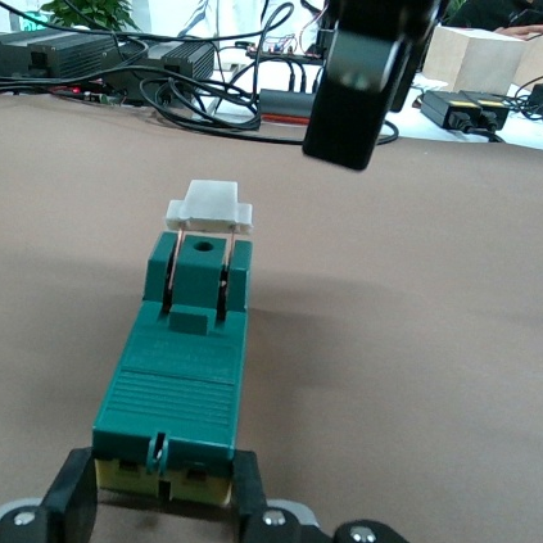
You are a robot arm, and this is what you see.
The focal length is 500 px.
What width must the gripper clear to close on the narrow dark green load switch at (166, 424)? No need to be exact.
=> I'd estimate 4 centimetres.
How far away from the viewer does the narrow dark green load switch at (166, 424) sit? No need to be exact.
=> Looks like 15 centimetres.
